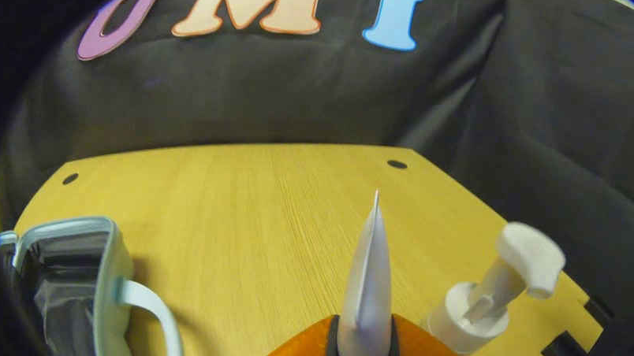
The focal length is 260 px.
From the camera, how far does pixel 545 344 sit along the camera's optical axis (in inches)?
5.56

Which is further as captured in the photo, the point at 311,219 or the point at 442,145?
the point at 442,145

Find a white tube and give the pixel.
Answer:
(366, 291)

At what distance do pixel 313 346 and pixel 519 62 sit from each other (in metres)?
1.006

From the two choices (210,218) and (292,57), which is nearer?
(210,218)

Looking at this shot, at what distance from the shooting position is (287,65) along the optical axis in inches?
21.85

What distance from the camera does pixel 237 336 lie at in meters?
0.179

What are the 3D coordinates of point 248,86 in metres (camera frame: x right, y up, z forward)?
(-0.172, 0.253, 0.561)

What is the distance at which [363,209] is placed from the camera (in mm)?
406

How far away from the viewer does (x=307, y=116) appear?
646 millimetres

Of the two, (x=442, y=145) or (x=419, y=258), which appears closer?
(x=419, y=258)

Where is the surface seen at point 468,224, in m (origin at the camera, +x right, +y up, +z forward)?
(0.276, -0.091, 0.394)

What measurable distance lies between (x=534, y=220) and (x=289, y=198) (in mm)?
729

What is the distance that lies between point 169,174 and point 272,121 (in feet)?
0.961

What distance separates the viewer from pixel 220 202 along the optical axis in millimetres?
385

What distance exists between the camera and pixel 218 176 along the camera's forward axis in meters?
0.463

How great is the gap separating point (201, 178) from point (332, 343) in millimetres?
436

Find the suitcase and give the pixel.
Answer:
(93,307)

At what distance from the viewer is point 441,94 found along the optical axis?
0.689 m

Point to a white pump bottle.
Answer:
(491, 294)
